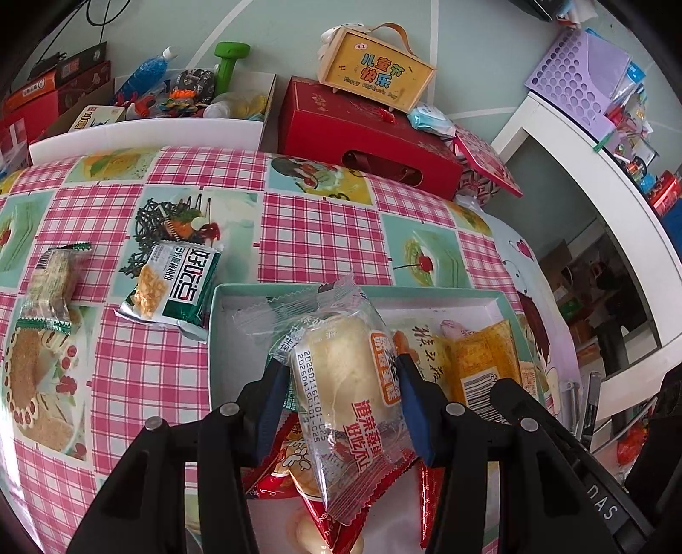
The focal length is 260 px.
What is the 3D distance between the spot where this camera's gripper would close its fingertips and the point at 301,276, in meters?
0.103

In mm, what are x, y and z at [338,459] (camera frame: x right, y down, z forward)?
(-1, 66, 90)

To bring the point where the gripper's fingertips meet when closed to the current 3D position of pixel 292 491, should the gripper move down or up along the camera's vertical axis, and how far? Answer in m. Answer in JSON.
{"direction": "down", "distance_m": 0.068}

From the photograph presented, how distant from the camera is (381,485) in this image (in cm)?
8.7

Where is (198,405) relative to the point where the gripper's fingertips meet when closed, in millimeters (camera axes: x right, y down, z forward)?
(-90, 37, 7)

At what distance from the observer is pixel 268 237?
0.218m

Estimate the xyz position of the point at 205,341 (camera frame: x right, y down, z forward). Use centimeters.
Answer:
(-8.5, 3.0, 14.8)

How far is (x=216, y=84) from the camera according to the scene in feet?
1.173

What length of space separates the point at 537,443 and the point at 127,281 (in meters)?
0.251

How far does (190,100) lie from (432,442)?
0.565m

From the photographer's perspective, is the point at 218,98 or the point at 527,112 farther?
the point at 527,112

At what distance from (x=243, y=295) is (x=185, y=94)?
0.453m

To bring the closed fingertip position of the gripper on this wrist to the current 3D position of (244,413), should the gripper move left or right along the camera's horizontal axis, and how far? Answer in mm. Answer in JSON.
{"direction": "left", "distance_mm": 31}

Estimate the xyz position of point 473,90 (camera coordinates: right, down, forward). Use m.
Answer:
(0.353, -0.534, 0.469)

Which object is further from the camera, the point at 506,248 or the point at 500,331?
the point at 506,248

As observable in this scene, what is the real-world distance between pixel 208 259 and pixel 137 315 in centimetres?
6.3

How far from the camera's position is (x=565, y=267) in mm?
1068

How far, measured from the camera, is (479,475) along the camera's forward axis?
0.155 ft

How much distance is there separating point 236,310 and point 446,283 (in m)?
0.220

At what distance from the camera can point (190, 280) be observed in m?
0.151

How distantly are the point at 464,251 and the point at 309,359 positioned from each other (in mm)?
293

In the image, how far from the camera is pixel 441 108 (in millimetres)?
525

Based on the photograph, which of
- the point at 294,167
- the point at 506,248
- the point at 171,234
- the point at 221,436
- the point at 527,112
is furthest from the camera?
the point at 527,112

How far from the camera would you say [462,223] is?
340mm

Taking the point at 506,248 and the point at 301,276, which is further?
the point at 506,248

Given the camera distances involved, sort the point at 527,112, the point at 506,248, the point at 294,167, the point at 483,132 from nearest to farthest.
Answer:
the point at 294,167
the point at 506,248
the point at 527,112
the point at 483,132

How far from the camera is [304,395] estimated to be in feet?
0.312
